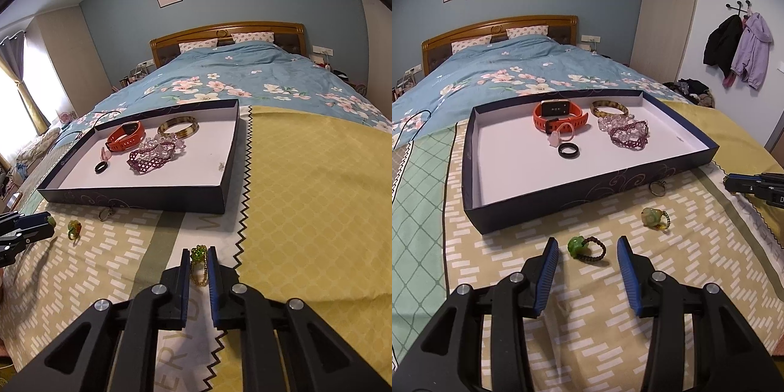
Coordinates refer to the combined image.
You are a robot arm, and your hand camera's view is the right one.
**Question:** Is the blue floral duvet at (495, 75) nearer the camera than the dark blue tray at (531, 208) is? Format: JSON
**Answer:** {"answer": false}

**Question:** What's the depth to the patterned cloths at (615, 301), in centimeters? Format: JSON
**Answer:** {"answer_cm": 10.9}

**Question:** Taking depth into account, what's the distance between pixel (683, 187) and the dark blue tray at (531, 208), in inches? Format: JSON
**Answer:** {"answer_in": 6.3}

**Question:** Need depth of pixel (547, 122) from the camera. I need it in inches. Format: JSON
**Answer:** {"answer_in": 8.1}

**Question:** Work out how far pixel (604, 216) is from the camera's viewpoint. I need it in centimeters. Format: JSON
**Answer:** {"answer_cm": 15.4}

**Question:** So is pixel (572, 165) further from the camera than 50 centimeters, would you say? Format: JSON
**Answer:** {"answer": false}

